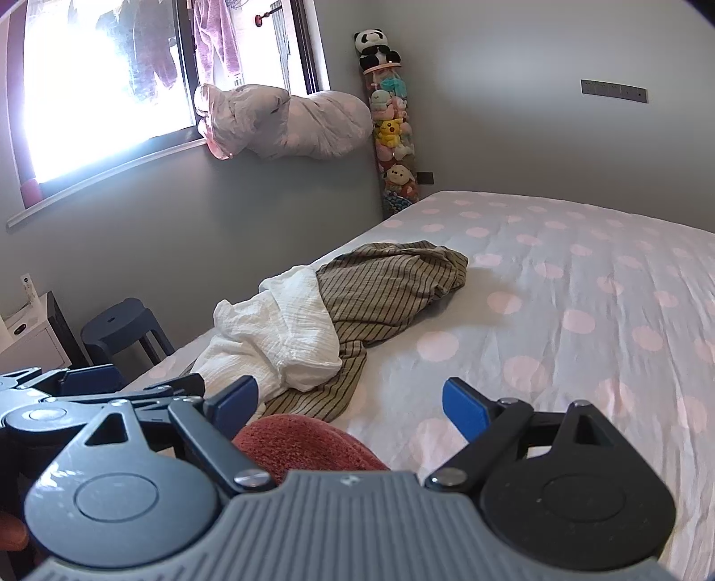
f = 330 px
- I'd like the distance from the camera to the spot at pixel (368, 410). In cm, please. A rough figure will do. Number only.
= 43
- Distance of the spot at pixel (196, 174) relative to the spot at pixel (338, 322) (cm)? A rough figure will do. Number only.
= 114
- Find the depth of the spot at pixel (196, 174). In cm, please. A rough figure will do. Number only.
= 128
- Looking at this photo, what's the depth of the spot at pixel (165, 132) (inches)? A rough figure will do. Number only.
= 49
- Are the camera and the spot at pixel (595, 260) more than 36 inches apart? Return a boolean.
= False
